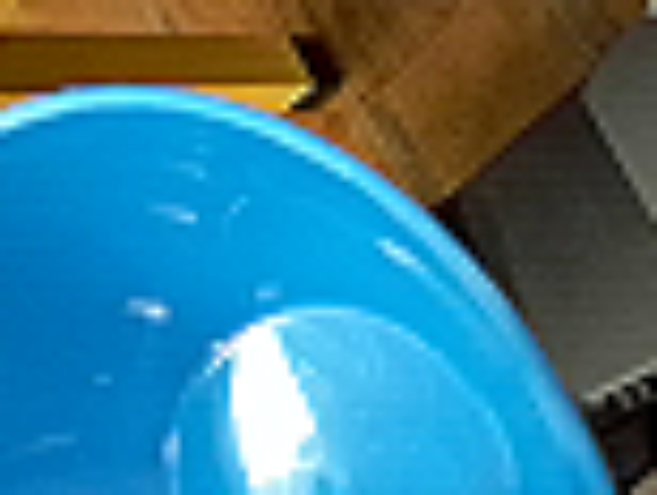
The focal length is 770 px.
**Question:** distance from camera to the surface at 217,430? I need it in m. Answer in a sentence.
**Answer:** The camera's distance to the surface at 217,430 comes out to 0.187 meters.

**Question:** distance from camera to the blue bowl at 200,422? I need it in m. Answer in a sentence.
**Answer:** The camera's distance to the blue bowl at 200,422 comes out to 0.189 meters.

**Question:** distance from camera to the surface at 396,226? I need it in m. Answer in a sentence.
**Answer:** The camera's distance to the surface at 396,226 comes out to 0.119 meters.

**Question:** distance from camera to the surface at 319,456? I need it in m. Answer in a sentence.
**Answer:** The camera's distance to the surface at 319,456 comes out to 0.170 meters.

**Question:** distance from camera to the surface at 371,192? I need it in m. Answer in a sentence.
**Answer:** The camera's distance to the surface at 371,192 comes out to 0.115 meters.

